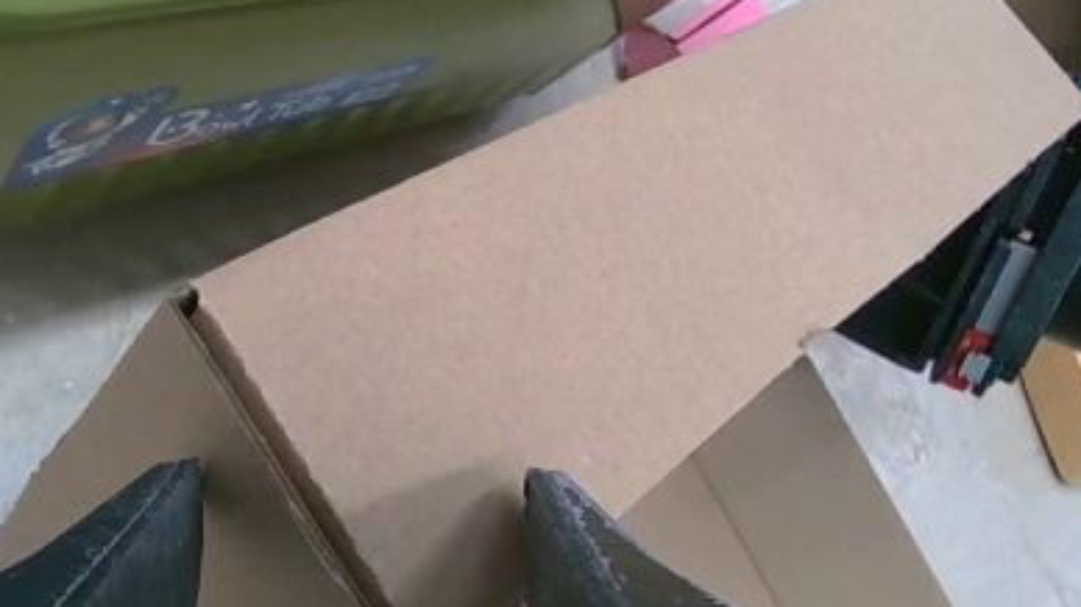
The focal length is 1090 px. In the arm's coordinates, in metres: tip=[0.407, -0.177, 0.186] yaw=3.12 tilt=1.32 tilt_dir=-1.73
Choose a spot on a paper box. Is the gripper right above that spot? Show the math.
Paper box: pixel (589, 299)
Going straight down, the gripper lands at: (359, 488)
Error right in the image ≈ 0.034 m
Error up in the image ≈ 0.033 m
Image right, in the arm's axes = (cos(yaw), sin(yaw)) = (cos(3.12), sin(3.12)) = (-1.000, 0.022)
Image up, in the arm's axes = (-sin(yaw), cos(yaw)) = (-0.022, -1.000)
Move = error right · image right + error up · image up = 0.034 · (-1.000, 0.022) + 0.033 · (-0.022, -1.000) = (-0.035, -0.032) m
Target = tip + move = (0.407, -0.177) + (-0.035, -0.032) = (0.372, -0.209) m
Distance to move = √((-0.035)² + (-0.032)²) = 0.047 m
Lined up (within 0.02 m)? 0.047 ≥ 0.02, so no
